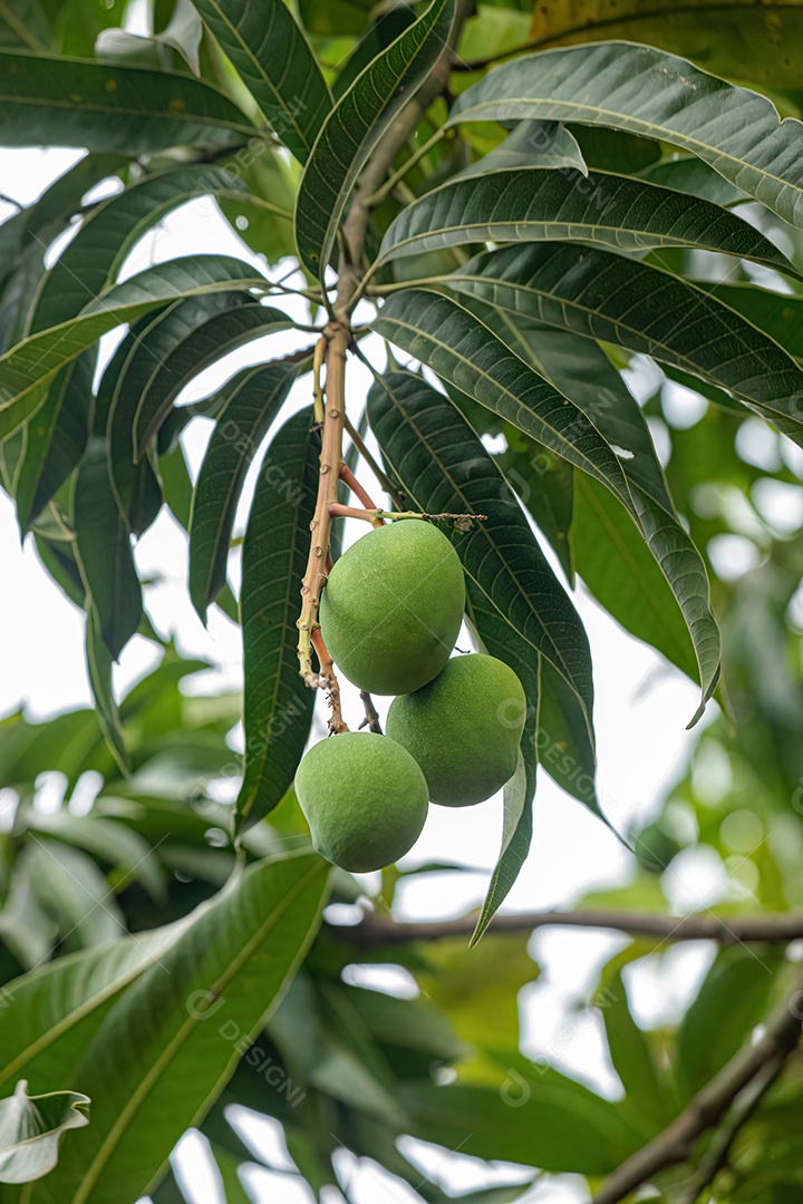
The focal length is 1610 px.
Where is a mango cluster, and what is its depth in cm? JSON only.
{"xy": [427, 705], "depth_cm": 73.3}
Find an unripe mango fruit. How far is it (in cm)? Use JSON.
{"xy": [394, 607], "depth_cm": 69.2}
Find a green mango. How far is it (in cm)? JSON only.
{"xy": [464, 728], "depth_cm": 71.6}
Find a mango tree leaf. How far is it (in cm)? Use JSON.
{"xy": [274, 618], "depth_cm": 86.6}
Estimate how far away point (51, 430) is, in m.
0.99
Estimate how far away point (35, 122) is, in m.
1.00
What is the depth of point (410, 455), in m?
0.84
